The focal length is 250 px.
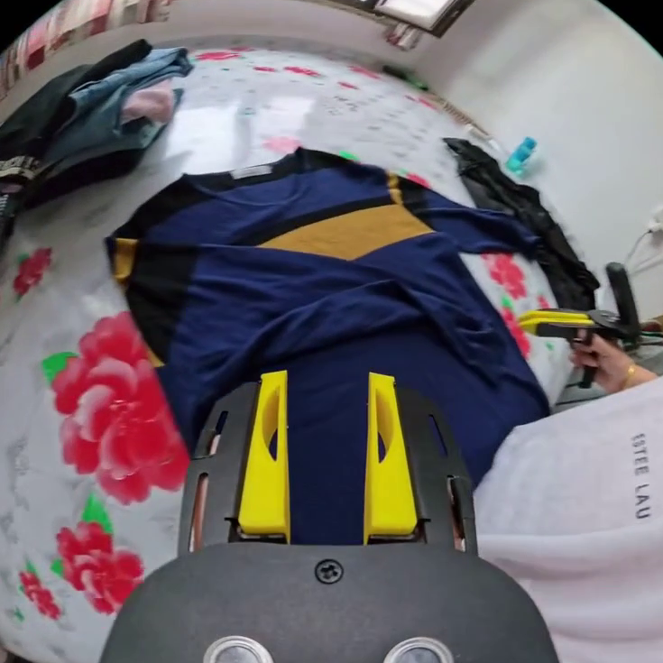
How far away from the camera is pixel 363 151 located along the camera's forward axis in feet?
1.498

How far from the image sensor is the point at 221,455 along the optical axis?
7.2cm

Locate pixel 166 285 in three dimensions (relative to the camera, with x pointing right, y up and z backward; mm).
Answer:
(-163, 51, -223)

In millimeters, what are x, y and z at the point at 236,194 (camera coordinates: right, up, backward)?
(-122, 183, -300)

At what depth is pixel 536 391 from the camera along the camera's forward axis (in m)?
0.351

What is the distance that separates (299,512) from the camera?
0.610ft

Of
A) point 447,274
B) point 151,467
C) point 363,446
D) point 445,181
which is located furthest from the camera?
point 445,181

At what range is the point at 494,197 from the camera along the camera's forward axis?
54.1 centimetres

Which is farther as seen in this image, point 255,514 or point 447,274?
point 447,274

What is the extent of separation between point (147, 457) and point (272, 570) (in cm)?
20.4

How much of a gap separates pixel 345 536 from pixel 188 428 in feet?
0.579

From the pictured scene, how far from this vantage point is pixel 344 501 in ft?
0.661

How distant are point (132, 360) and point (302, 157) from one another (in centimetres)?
37.5

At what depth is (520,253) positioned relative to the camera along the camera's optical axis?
1.791 feet

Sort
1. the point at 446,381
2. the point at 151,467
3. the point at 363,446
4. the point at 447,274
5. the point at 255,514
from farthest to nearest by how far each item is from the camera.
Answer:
1. the point at 447,274
2. the point at 446,381
3. the point at 363,446
4. the point at 151,467
5. the point at 255,514

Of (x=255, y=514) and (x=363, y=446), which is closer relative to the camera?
(x=255, y=514)

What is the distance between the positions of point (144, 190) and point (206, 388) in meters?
0.291

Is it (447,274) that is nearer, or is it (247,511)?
(247,511)

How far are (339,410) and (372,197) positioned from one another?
33.4cm

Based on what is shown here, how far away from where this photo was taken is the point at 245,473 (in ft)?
0.222

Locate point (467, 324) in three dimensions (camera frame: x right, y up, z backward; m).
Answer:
(0.200, 0.016, -0.346)

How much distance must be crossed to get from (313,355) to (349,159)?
1.164 ft

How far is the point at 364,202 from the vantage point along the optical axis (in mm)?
371
